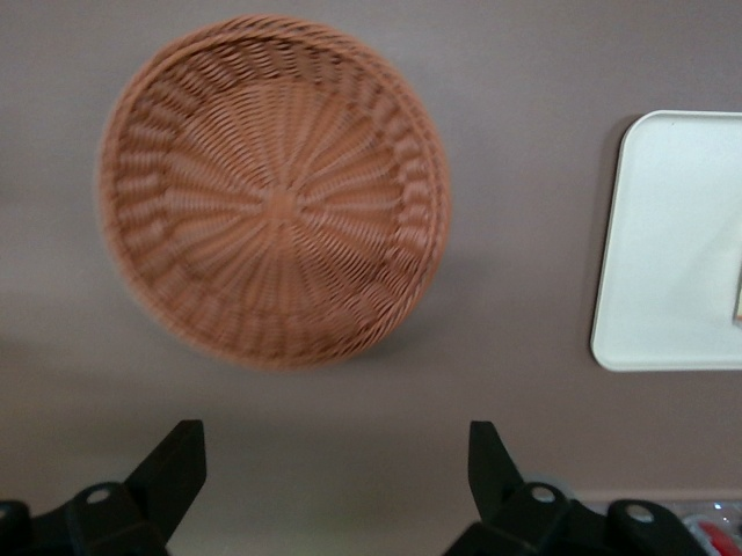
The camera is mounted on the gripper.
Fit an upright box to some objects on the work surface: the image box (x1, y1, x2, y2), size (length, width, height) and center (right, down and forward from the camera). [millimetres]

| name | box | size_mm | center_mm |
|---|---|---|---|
| round wicker basket | [99, 16, 450, 368] | [282, 282, 58] | [-81, -65, 404] |

